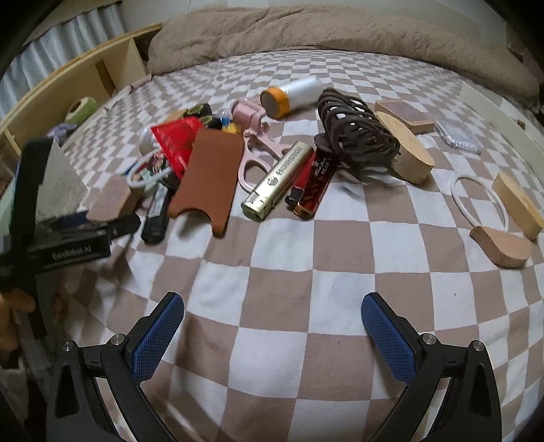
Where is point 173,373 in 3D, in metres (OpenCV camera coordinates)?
(-0.063, 0.087, 0.099)

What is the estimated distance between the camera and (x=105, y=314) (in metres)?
0.126

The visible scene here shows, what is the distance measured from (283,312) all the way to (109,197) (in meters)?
0.220

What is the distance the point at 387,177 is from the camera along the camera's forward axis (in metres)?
0.156

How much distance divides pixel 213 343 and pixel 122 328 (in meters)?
0.082

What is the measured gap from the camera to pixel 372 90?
27.1 cm

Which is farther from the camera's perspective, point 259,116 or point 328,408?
point 259,116

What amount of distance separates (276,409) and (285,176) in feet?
0.515

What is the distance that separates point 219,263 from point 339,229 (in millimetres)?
84

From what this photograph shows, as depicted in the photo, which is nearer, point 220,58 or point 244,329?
point 244,329

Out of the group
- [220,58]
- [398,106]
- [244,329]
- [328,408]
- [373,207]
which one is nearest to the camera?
[328,408]

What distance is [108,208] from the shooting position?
0.565ft

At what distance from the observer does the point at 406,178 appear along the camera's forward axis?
0.480ft

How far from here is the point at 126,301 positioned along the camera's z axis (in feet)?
0.430

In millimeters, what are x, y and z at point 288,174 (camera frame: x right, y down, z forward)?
(12, -47, 159)

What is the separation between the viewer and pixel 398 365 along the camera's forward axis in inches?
2.43

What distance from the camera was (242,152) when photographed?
18.1cm

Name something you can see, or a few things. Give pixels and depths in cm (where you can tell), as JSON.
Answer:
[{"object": "wooden shelf", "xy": [84, 81]}, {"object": "beige blanket", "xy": [323, 32]}, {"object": "rounded wedge", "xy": [501, 246]}, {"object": "gold lighter", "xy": [277, 182], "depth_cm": 15.6}]
